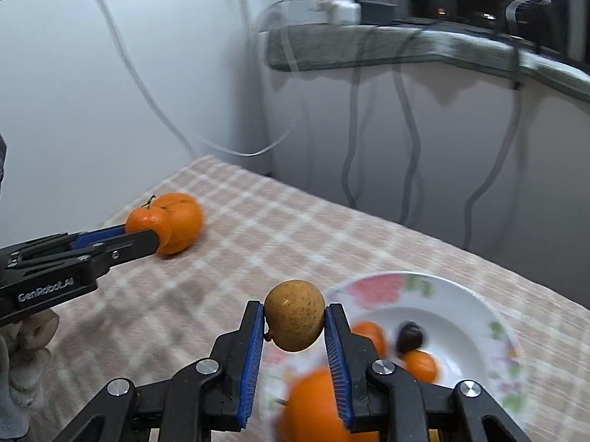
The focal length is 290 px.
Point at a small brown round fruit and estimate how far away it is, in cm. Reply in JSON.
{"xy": [295, 307], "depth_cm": 11.1}
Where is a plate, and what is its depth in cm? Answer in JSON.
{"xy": [467, 337], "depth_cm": 17.9}
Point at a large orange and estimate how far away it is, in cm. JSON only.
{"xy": [184, 210], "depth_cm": 29.6}
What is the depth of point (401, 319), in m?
0.21
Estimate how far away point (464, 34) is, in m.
0.26
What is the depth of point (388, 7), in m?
0.33
